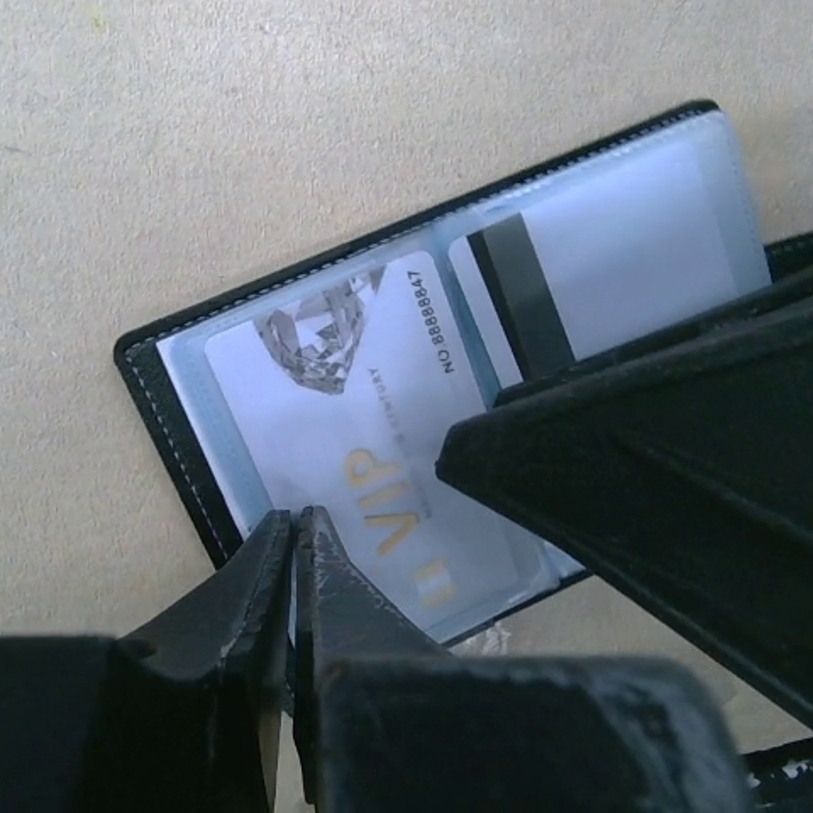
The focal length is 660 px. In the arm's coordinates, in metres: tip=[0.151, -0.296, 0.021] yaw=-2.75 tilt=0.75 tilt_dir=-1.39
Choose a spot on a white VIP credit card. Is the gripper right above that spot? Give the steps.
White VIP credit card: at (348, 381)
Spot straight below the gripper: (288, 509)
Error right in the picture ≈ 0.012 m
Error up in the picture ≈ 0.032 m
Picture right, in the arm's axes = (cos(yaw), sin(yaw)) = (cos(-2.75), sin(-2.75)) = (-0.924, -0.382)
Picture up, in the arm's axes = (-sin(yaw), cos(yaw)) = (0.382, -0.924)
Move = error right × picture right + error up × picture up = 0.012 × (-0.924, -0.382) + 0.032 × (0.382, -0.924) = (0.001, -0.034) m
Goal = tip + move = (0.151, -0.296) + (0.001, -0.034) = (0.152, -0.330) m
Distance to move = √(0.001² + (-0.034)²) = 0.034 m
Lined up (within 0.02 m)? 0.034 ≥ 0.02, so no
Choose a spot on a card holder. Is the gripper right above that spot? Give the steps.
Card holder: at (517, 339)
Spot straight below the gripper: (288, 509)
Error right in the picture ≈ 0.051 m
Error up in the picture ≈ 0.042 m
Picture right, in the arm's axes = (cos(yaw), sin(yaw)) = (cos(-2.75), sin(-2.75)) = (-0.924, -0.382)
Picture up, in the arm's axes = (-sin(yaw), cos(yaw)) = (0.382, -0.924)
Move = error right × picture right + error up × picture up = 0.051 × (-0.924, -0.382) + 0.042 × (0.382, -0.924) = (-0.031, -0.058) m
Goal = tip + move = (0.151, -0.296) + (-0.031, -0.058) = (0.120, -0.354) m
Distance to move = √((-0.031)² + (-0.058)²) = 0.066 m
Lined up (within 0.02 m)? 0.066 ≥ 0.02, so no
